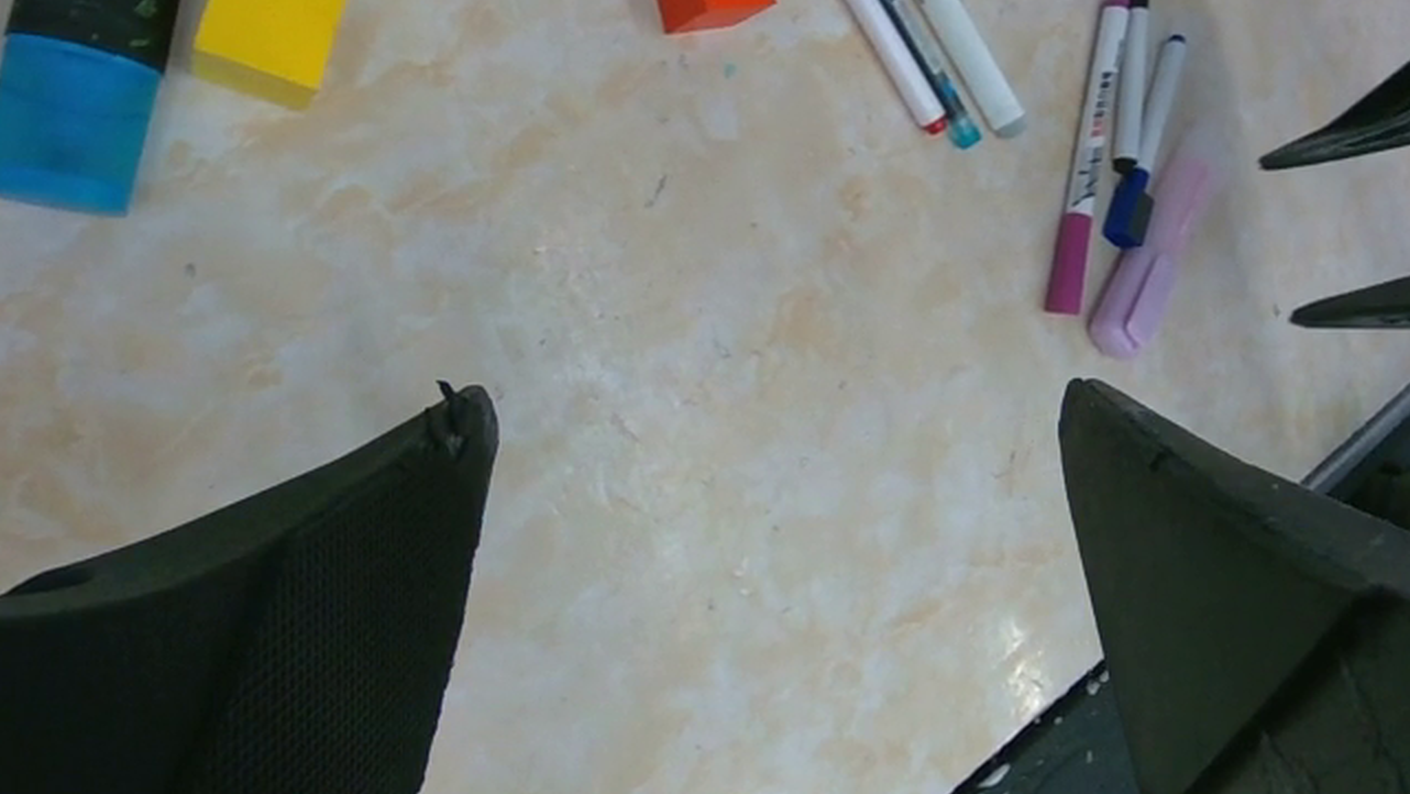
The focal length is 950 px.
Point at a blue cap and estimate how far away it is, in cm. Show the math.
Position in the image: (58, 117)
Opposite edges: (47, 205), (87, 47)
Size in the image = sqrt((87 - 47)^2 + (205 - 47)^2) = 163 px
Real size ≈ 3.3 cm
Depth = focal length * real size / size in the image = 950 * 3.3 / 163 = 19.2 cm
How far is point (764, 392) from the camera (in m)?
0.298
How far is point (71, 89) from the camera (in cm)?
19.1
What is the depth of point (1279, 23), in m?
0.483
